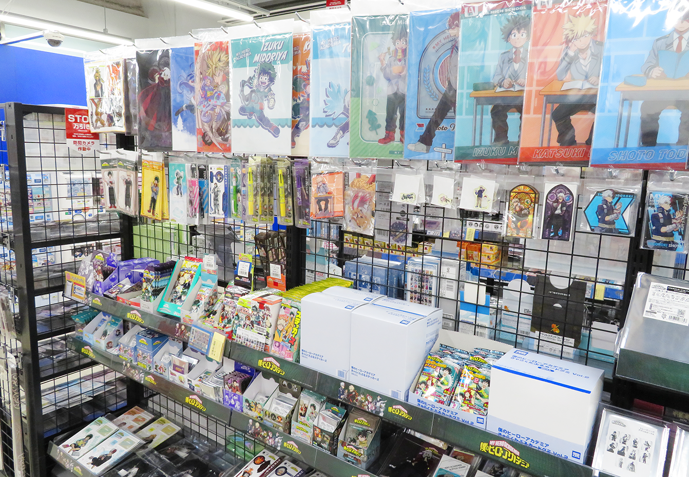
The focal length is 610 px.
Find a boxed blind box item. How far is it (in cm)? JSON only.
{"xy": [550, 396], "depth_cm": 117.1}
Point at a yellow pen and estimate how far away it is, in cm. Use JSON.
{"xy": [281, 191], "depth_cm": 164.1}
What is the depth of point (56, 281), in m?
2.291
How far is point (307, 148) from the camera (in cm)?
154.2
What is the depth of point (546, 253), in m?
1.418
